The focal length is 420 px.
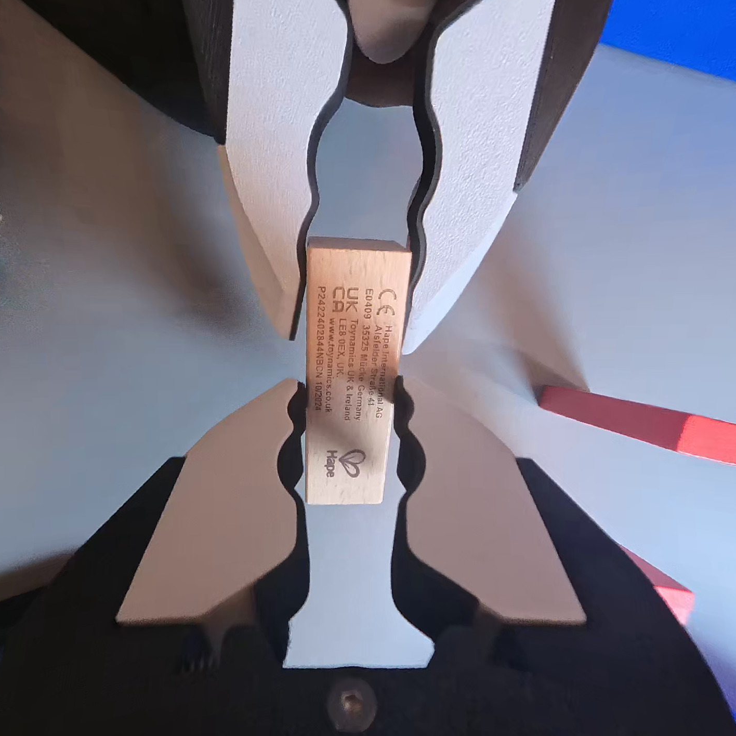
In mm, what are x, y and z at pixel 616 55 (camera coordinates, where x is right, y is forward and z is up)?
(123, 231, 151)

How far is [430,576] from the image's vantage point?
0.215 feet

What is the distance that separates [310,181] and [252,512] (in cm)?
8.7

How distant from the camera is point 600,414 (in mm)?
192

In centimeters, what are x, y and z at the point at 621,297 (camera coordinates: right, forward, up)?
(13.9, 24.2, 3.6)

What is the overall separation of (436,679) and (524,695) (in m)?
0.010

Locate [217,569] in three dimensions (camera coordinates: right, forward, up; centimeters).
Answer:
(-2.5, 6.5, -3.4)

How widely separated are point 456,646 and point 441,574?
0.012m

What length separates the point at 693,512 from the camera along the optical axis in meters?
0.259

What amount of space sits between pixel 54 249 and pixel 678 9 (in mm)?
292

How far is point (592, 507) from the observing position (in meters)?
0.249

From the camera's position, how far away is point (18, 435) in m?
0.200

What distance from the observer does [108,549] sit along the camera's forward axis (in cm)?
6.8

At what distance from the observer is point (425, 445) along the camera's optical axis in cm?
9.7

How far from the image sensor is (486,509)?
0.079 metres

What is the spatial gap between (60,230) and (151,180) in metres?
0.048

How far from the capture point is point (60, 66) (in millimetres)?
195
